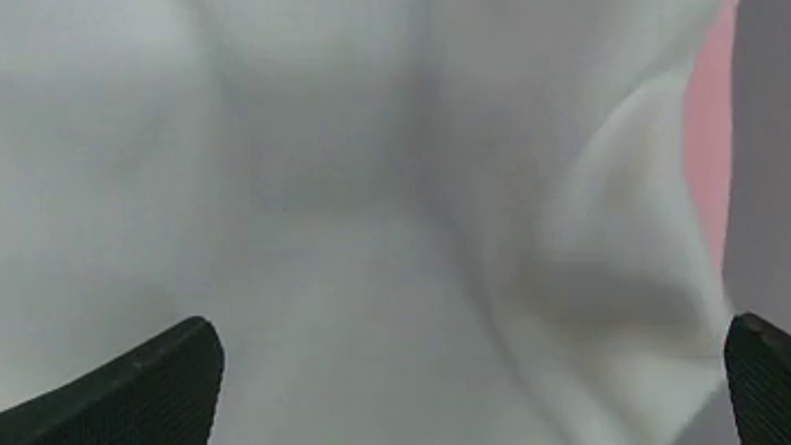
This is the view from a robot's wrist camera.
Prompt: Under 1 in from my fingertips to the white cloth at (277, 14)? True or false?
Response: false

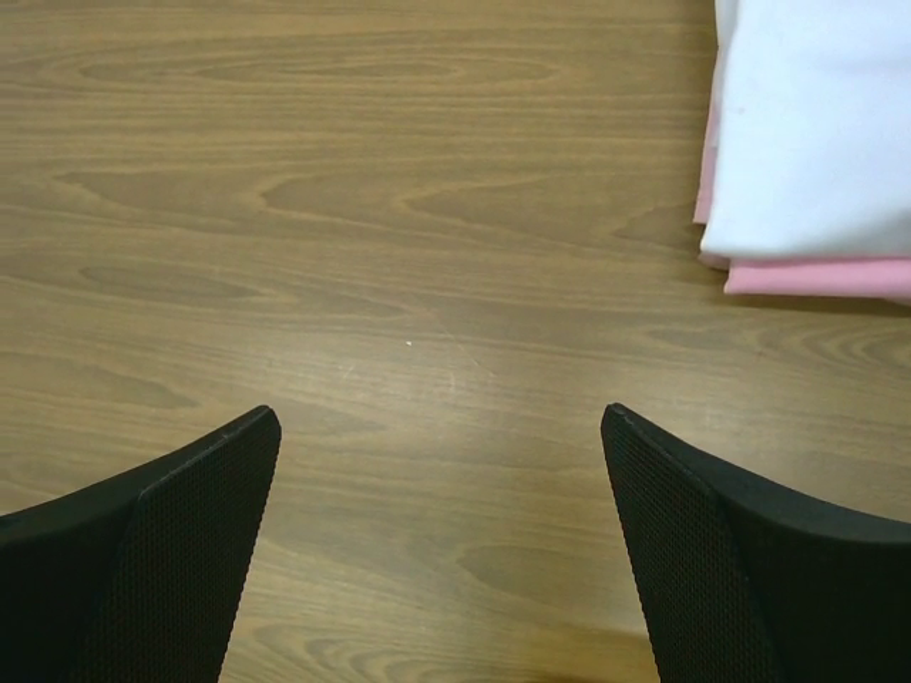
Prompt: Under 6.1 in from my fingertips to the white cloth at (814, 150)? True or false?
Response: false

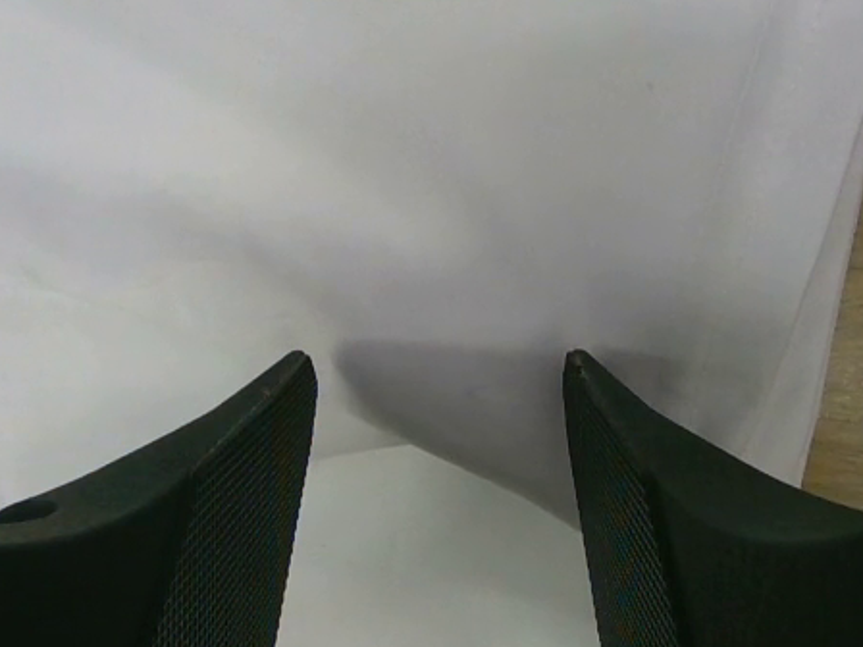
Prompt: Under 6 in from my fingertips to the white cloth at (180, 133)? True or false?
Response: true

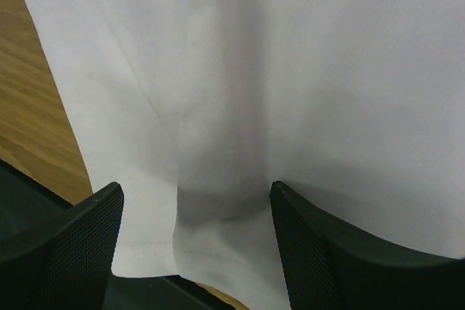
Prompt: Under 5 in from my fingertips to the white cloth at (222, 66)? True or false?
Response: true

